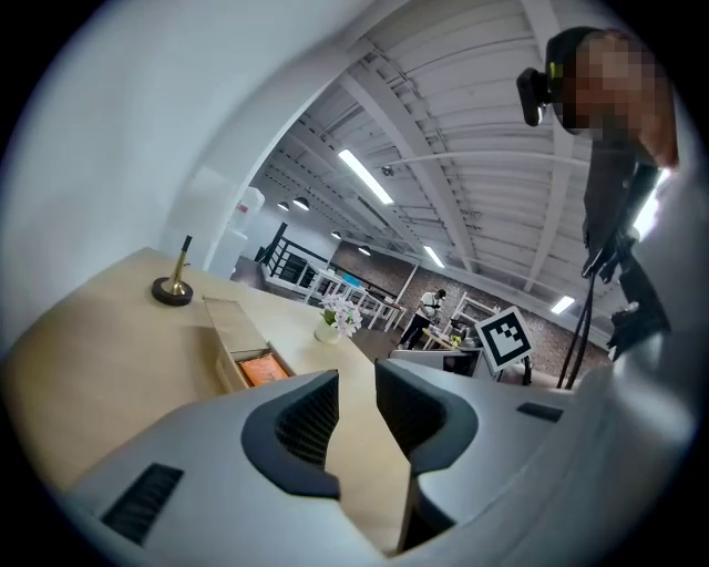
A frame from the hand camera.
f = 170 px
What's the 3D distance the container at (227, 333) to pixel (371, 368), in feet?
My estimate is 1.8 ft.
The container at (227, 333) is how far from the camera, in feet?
It's roughly 1.0 ft from the lens.
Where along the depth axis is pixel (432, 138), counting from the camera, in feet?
Roughly 5.0 ft from the viewpoint.
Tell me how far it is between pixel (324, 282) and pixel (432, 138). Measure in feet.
About 11.1 ft, straight-line.
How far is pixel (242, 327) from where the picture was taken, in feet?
Roughly 1.2 ft from the viewpoint.
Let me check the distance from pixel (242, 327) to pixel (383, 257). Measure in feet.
Approximately 15.0 ft.
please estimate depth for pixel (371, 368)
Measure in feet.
Approximately 2.2 ft.
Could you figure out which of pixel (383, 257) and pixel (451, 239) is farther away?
Pixel (383, 257) is further.
